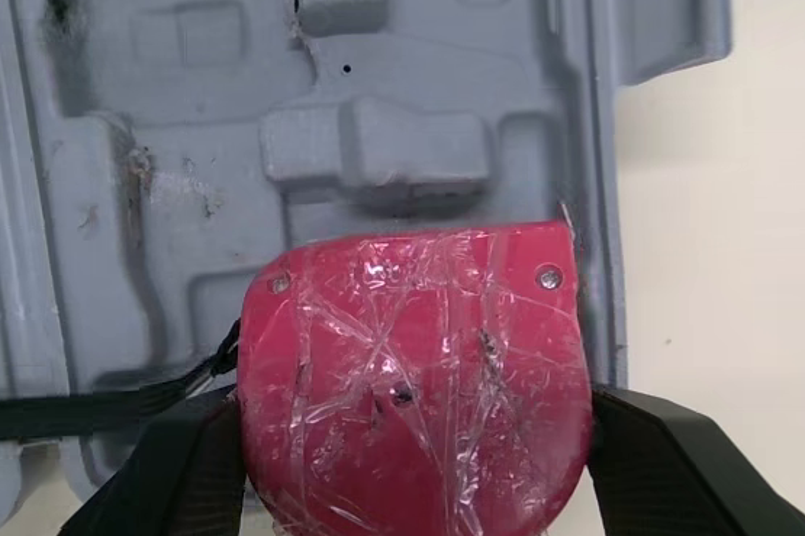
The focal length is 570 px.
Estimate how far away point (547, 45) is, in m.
0.123
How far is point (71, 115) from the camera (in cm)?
11.2
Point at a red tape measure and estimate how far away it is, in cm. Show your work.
Pixel: (406, 417)
Edge pixels: (241, 417), (591, 391)
Size in pixels = √((591 - 241)² + (417 - 391)²) = 351 px
Real size ≈ 5.5 cm
Distance = focal length · real size / size in pixels = 570 · 5.5 / 351 = 8.9 cm
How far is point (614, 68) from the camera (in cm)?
11.4
